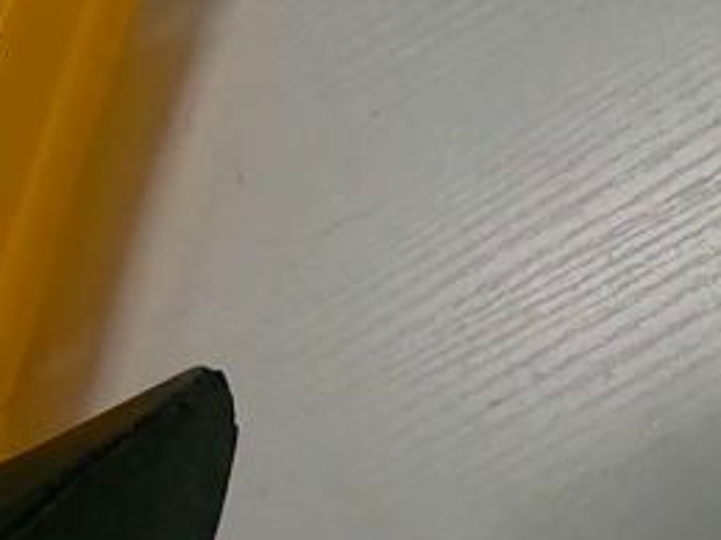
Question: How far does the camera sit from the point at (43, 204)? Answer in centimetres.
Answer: 28.3 centimetres

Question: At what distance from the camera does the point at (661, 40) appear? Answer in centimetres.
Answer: 24.0 centimetres

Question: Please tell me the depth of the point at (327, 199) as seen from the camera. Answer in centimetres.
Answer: 27.8 centimetres

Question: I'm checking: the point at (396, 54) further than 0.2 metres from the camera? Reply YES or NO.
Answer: YES

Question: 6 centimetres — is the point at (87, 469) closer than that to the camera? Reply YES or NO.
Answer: NO

